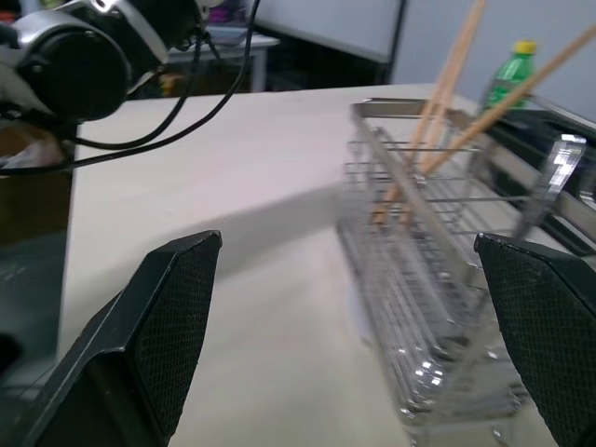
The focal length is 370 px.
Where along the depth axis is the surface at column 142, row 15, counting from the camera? 0.249 m.
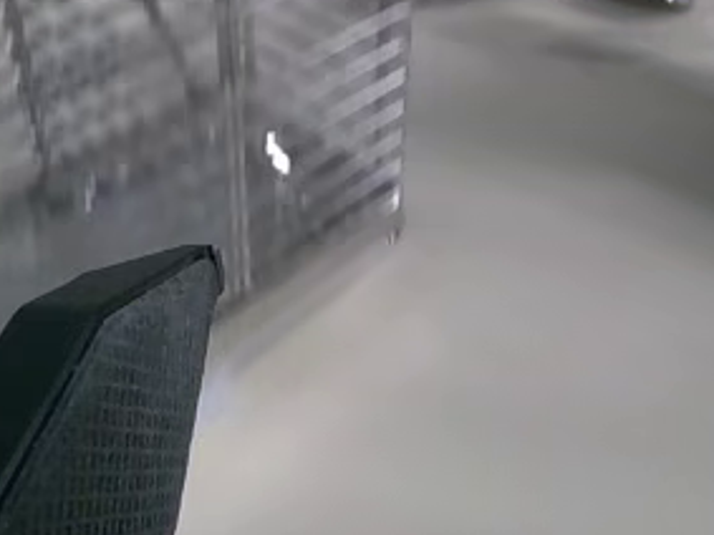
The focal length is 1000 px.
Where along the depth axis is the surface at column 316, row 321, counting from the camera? 0.286 m.
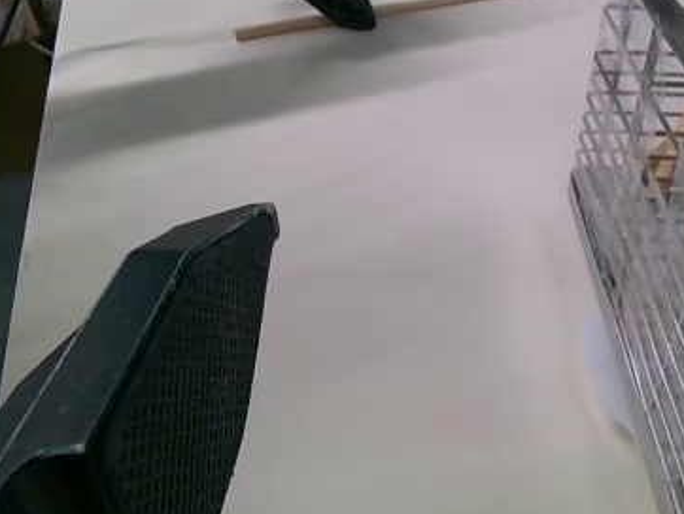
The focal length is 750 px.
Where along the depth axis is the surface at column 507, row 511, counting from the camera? 0.250 m.
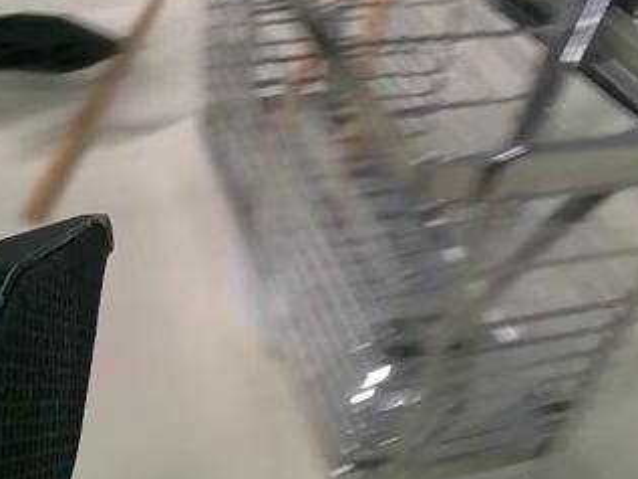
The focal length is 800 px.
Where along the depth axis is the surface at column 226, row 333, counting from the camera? 0.309 m.
